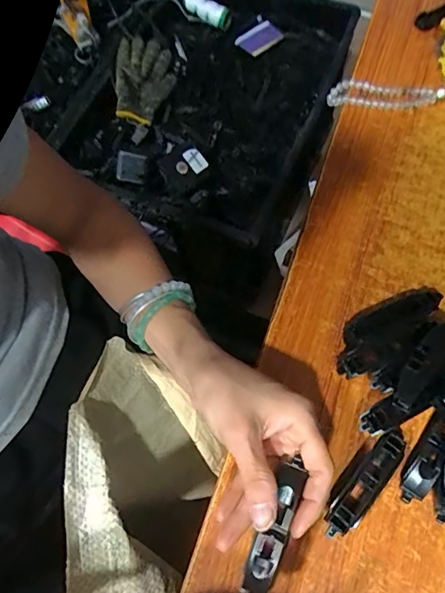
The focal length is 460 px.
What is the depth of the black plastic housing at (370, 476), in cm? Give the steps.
Opposite edges: (400, 429), (326, 534)
Actual size ≈ 8.7 cm
Size in the image = √((400 − 326)² + (534 − 429)²) = 128 px
Depth = focal length × actual size / size in the image = 460 × 8.7 / 128 = 31.3 cm
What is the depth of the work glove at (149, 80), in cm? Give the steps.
Opposite edges: (139, 36), (139, 123)
Actual size ≈ 17.4 cm
Size in the image = 123 − 36 = 87 px
Depth = focal length × actual size / size in the image = 460 × 17.4 / 87 = 92.0 cm
